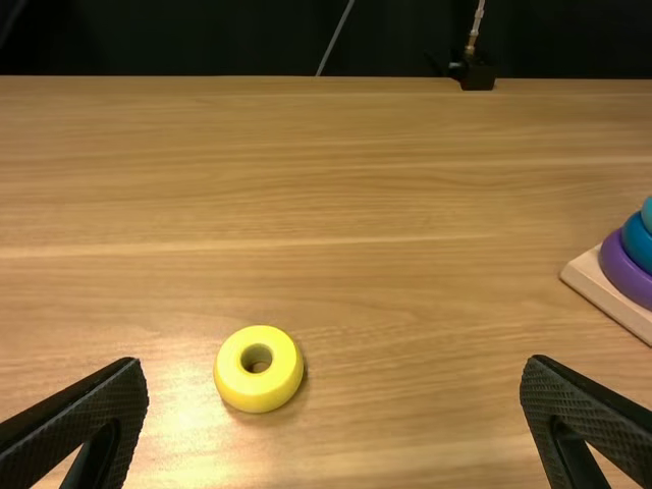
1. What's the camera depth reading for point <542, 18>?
Seen from the camera, point <542, 18> lies at a depth of 659 millimetres.
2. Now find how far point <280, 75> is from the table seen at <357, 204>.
Straight-line distance, the table seen at <357, 204> to point <280, 75>: 358 millimetres.
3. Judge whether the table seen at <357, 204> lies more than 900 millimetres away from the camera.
nope
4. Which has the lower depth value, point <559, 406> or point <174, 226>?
Between point <174, 226> and point <559, 406>, the nearer to the camera turns out to be point <559, 406>.
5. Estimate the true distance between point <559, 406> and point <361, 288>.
The direct distance between point <559, 406> and point <361, 288> works out to 212 millimetres.
